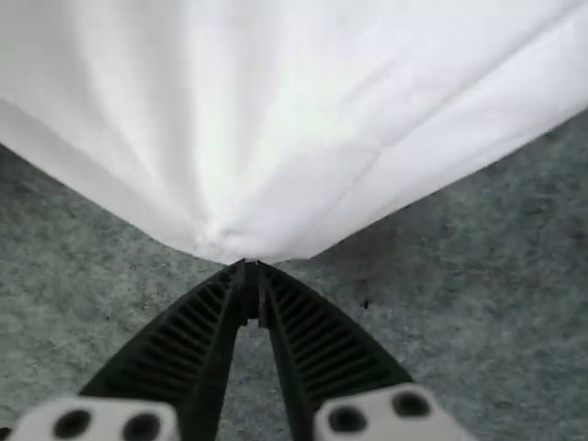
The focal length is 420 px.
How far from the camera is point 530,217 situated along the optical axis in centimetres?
12.5

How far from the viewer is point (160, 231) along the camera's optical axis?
13.6 centimetres

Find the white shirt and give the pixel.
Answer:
(275, 119)

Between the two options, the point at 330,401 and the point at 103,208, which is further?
the point at 103,208

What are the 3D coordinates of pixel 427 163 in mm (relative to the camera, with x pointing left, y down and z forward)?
(-38, -14, 116)

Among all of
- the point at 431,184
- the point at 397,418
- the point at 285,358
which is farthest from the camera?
the point at 431,184

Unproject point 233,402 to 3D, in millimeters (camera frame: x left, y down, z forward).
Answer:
(24, 82, 183)

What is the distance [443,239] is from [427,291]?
22 millimetres

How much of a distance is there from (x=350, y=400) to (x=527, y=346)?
4.13 inches

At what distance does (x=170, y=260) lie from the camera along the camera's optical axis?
144 mm

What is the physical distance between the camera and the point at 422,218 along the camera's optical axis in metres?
0.129

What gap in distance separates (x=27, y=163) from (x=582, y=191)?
165mm

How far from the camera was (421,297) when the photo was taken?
0.145 m

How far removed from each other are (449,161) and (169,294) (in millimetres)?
105

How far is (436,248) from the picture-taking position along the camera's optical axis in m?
0.134

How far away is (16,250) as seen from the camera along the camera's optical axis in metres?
0.148

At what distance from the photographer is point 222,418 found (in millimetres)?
189
